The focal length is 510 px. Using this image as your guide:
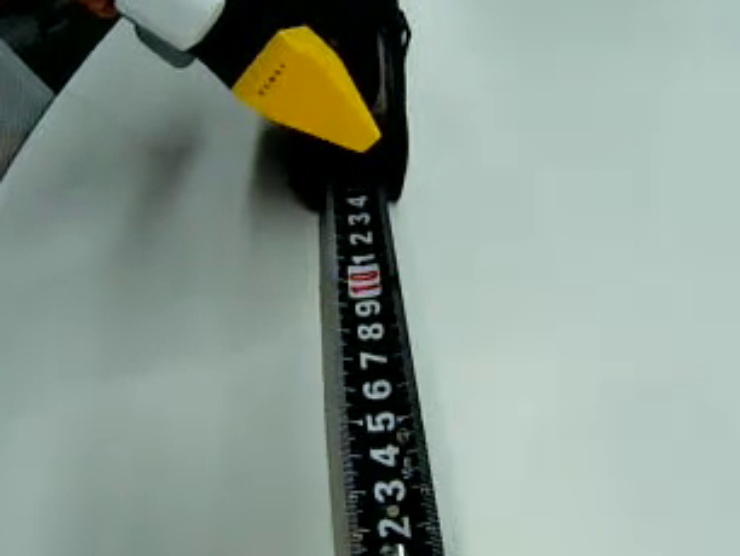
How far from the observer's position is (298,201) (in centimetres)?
21.7

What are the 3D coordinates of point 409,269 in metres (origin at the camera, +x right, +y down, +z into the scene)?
(0.015, -0.003, 0.190)

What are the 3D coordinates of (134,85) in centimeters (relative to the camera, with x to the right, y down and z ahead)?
(-16.2, -13.4, 30.8)

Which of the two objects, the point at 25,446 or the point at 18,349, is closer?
the point at 25,446

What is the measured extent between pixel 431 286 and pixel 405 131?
0.204 ft

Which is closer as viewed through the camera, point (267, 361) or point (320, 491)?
point (320, 491)

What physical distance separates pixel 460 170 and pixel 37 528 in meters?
0.223

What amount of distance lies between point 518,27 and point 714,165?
0.172 metres

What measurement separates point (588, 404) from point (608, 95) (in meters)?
0.201

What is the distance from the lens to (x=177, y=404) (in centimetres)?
16.0

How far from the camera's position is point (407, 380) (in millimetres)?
139

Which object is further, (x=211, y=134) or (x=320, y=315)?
(x=211, y=134)

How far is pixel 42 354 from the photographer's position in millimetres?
177

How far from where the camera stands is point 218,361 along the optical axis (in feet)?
0.559

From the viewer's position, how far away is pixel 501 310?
6.93 inches

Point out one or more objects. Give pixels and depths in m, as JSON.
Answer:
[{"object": "case", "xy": [373, 90], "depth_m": 0.180}, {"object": "blade", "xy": [373, 407], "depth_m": 0.134}]

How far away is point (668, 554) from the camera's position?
118 millimetres

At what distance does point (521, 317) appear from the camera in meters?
0.174
